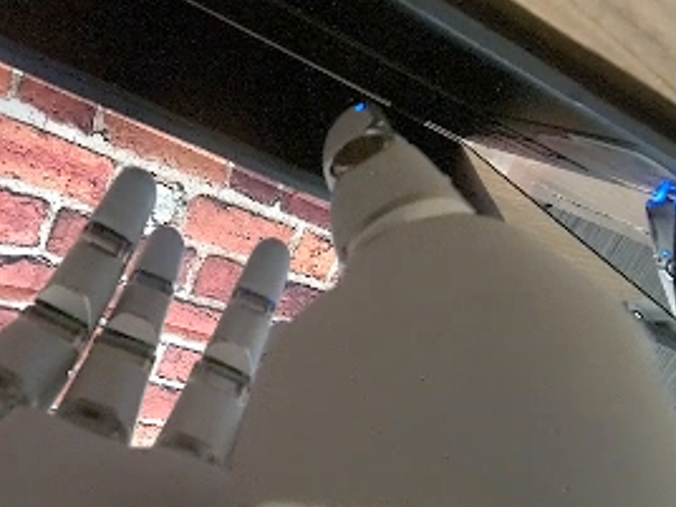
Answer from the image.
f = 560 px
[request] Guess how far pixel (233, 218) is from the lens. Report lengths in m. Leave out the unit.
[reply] 0.772
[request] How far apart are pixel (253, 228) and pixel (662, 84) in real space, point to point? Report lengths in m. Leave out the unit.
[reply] 0.664
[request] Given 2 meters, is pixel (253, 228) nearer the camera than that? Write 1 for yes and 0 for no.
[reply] 1
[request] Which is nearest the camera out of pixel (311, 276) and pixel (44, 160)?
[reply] pixel (44, 160)
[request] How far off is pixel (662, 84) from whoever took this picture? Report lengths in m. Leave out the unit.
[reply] 0.169
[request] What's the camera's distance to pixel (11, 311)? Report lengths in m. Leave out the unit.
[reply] 0.629
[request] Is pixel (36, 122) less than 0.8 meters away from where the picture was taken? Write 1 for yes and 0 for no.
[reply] 1
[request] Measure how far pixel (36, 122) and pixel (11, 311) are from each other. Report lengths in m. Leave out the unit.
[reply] 0.219
